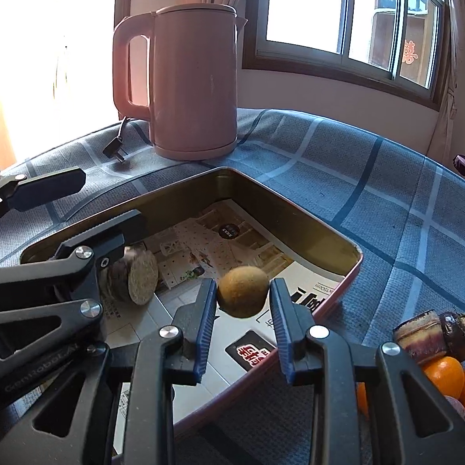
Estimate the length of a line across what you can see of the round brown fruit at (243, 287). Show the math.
Physical span ≈ 2.6 cm
Opposite edges: (243, 265), (243, 318)
Span in pixels = 318 - 265 = 53 px
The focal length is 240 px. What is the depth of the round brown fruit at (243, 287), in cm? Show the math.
Depth = focal length × physical span / span in pixels = 240 × 2.6 / 53 = 11.8 cm
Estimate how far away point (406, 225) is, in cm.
24.5
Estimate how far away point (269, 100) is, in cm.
106.3
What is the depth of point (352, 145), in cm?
31.9
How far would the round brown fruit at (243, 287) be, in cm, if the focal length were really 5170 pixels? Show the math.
Depth = focal length × physical span / span in pixels = 5170 × 2.6 / 53 = 253.6 cm
